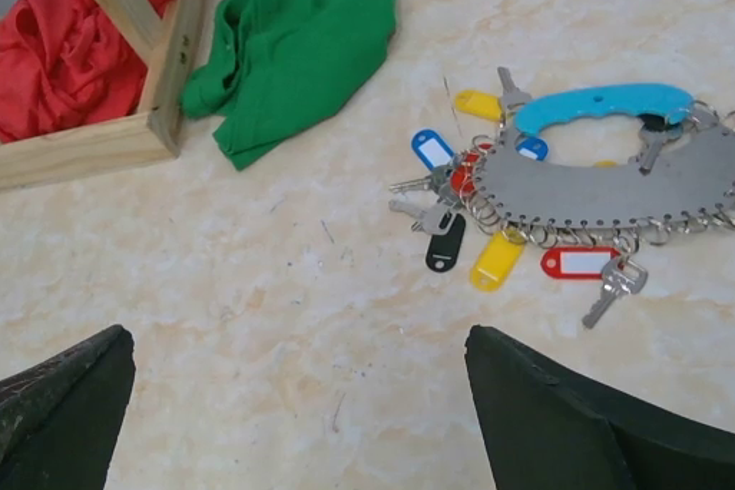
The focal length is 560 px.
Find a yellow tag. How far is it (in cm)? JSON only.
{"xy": [497, 260], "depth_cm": 38.1}
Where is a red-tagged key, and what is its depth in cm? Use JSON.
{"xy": [562, 261], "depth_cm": 36.8}
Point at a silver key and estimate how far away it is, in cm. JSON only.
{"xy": [619, 282], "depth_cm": 35.0}
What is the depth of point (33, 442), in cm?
9.3
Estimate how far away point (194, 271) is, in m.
0.470
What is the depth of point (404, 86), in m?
0.483
